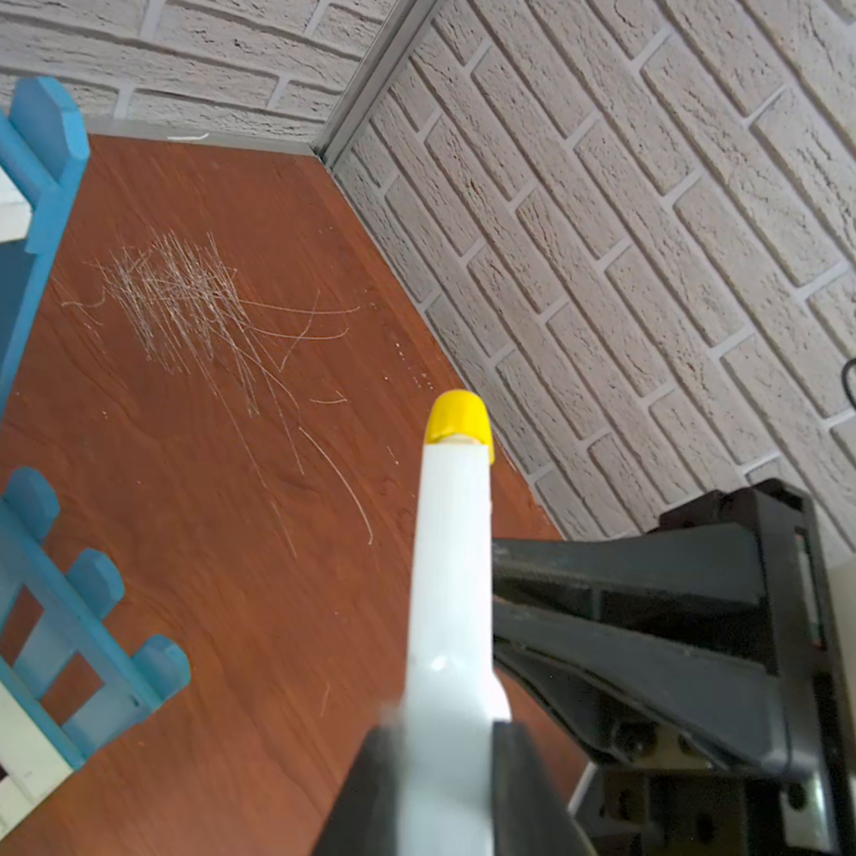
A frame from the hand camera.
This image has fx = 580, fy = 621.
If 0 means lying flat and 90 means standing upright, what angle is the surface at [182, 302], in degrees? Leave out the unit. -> 2
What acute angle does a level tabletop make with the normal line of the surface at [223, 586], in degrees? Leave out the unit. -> 90
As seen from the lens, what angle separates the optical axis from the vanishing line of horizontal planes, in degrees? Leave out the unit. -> 39
